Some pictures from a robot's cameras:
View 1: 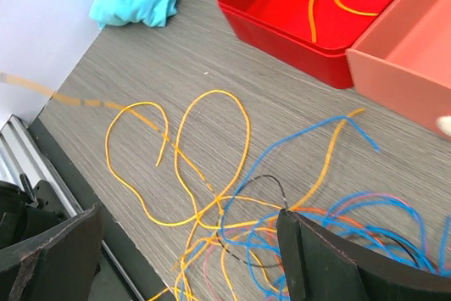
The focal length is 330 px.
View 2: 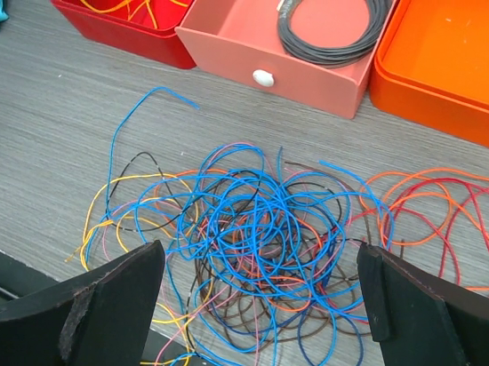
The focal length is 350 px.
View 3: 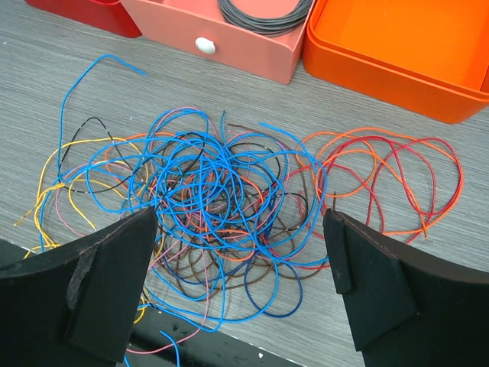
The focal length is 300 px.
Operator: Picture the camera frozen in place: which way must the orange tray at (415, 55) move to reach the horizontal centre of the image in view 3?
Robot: Left
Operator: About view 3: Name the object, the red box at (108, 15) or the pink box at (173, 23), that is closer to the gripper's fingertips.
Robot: The pink box
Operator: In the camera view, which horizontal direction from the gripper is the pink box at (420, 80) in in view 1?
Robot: Right
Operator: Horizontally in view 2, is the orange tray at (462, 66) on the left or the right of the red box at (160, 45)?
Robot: Right
